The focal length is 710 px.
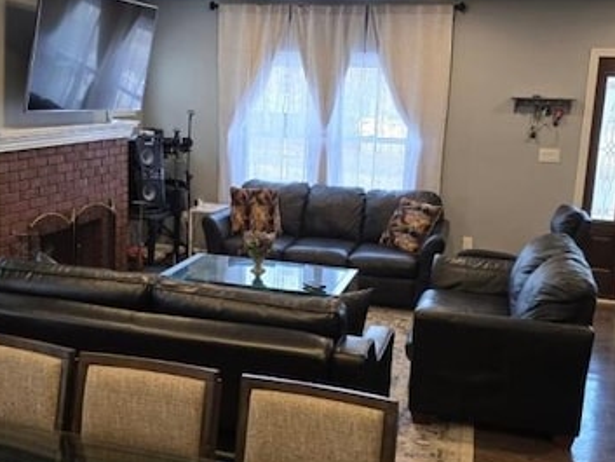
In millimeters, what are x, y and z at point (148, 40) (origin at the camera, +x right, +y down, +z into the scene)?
(-1278, -1529, 5616)

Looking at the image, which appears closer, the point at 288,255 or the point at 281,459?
the point at 281,459

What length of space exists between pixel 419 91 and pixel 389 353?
11.5 feet

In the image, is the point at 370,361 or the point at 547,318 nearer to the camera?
the point at 370,361

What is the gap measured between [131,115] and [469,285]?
3.68m

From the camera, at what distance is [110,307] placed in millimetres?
3021

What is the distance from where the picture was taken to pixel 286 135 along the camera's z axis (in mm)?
6680

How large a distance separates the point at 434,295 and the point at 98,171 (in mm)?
2714

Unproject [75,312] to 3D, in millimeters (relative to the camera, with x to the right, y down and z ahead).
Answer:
(-981, 347, 2965)

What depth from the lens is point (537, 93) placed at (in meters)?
6.13

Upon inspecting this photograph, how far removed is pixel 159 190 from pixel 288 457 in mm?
4665

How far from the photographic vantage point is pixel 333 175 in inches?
260

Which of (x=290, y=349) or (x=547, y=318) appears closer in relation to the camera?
(x=290, y=349)

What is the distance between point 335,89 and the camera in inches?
254

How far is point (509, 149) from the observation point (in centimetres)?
628

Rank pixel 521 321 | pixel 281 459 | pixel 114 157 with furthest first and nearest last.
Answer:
1. pixel 114 157
2. pixel 521 321
3. pixel 281 459

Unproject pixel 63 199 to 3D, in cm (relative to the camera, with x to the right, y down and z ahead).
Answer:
(-175, -22, 500)

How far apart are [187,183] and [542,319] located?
4211 mm

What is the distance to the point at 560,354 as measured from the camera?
3.43 m

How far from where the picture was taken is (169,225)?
7146 mm

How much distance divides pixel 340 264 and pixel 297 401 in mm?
3749

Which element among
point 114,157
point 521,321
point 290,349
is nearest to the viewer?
point 290,349

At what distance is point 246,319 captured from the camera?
293 cm
